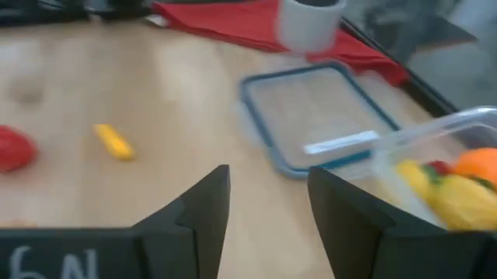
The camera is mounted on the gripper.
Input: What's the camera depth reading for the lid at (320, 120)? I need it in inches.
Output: The estimated depth of the lid at (320, 120) from the camera is 12.4 in.
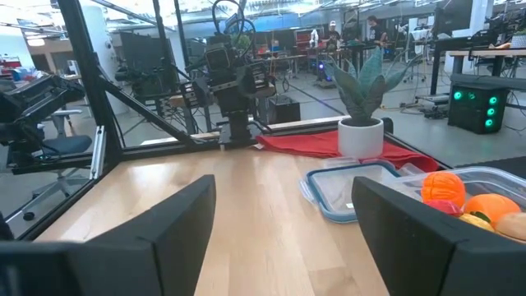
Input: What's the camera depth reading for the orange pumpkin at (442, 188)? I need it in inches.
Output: The estimated depth of the orange pumpkin at (442, 188) from the camera is 12.4 in.
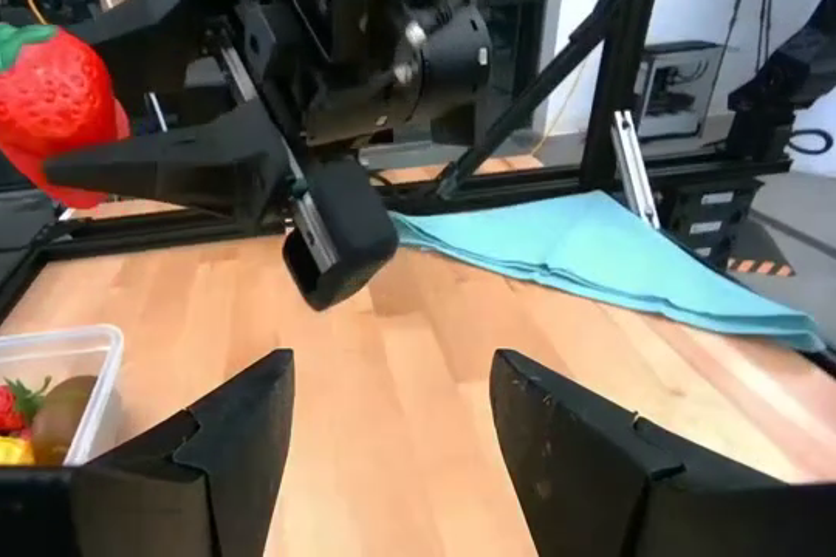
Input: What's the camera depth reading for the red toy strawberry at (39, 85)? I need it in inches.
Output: The estimated depth of the red toy strawberry at (39, 85) from the camera is 6.2 in.
